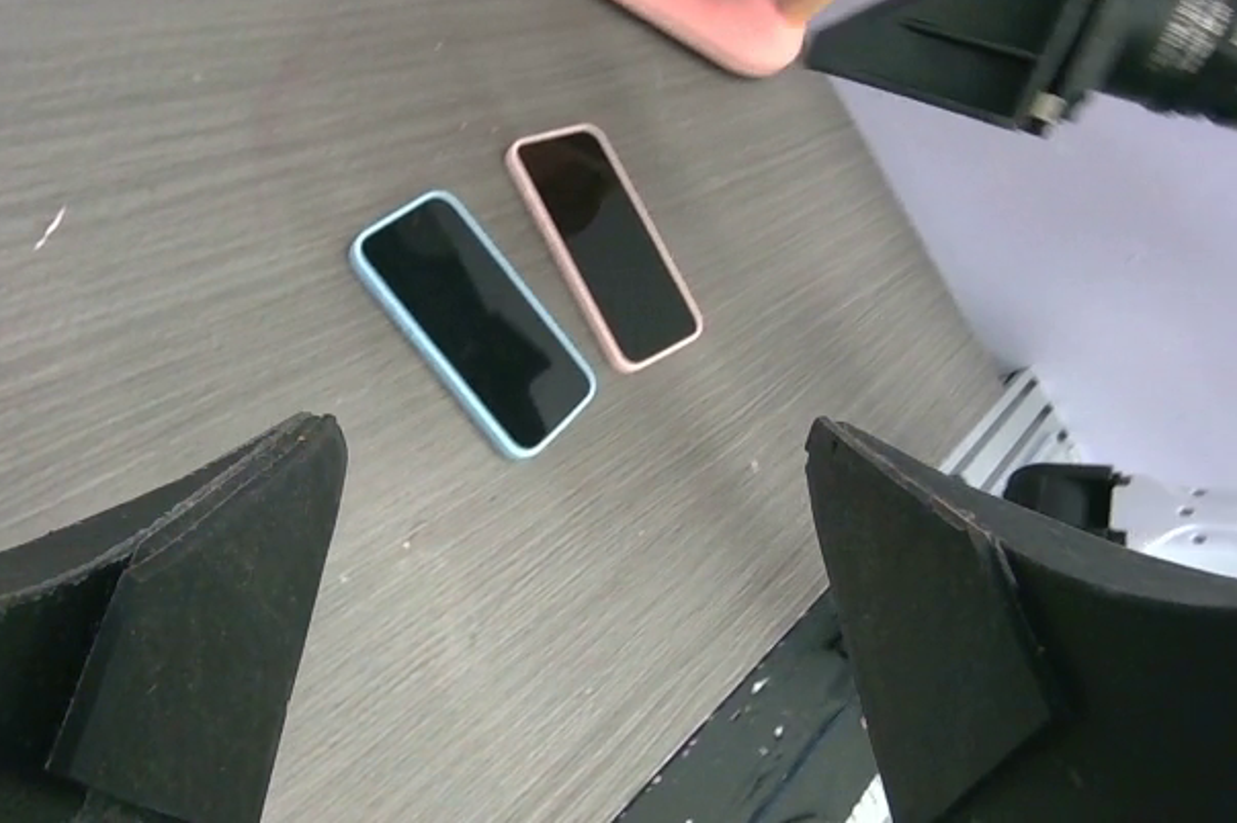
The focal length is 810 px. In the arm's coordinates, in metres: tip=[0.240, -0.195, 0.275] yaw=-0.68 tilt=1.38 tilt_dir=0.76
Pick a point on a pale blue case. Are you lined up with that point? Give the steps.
Pale blue case: pixel (510, 449)
Going straight down, the gripper lands at: (254, 605)
Error right in the picture ≈ 0.117 m
Error up in the picture ≈ 0.089 m
Picture right, in the arm's axes = (cos(yaw), sin(yaw)) = (cos(-0.68), sin(-0.68)) = (0.778, -0.629)
Picture up, in the arm's axes = (-sin(yaw), cos(yaw)) = (0.629, 0.778)
Move = error right × picture right + error up × picture up = 0.117 × (0.778, -0.629) + 0.089 × (0.629, 0.778) = (0.147, -0.004) m
New position = tip + move = (0.240, -0.195) + (0.147, -0.004) = (0.387, -0.199) m
Length of the move = √(0.147² + (-0.004)²) = 0.147 m
Lined up (within 0.02 m)? 0.147 ≥ 0.02, so no
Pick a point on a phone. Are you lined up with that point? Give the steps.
Phone: pixel (429, 261)
Going straight down, the gripper lands at: (254, 605)
Error right in the picture ≈ 0.059 m
Error up in the picture ≈ 0.185 m
Picture right, in the arm's axes = (cos(yaw), sin(yaw)) = (cos(-0.68), sin(-0.68)) = (0.778, -0.629)
Picture up, in the arm's axes = (-sin(yaw), cos(yaw)) = (0.629, 0.778)
Move = error right × picture right + error up × picture up = 0.059 × (0.778, -0.629) + 0.185 × (0.629, 0.778) = (0.162, 0.107) m
New position = tip + move = (0.240, -0.195) + (0.162, 0.107) = (0.402, -0.088) m
Length of the move = √(0.162² + 0.107²) = 0.194 m
Lined up (within 0.02 m)? 0.194 ≥ 0.02, so no
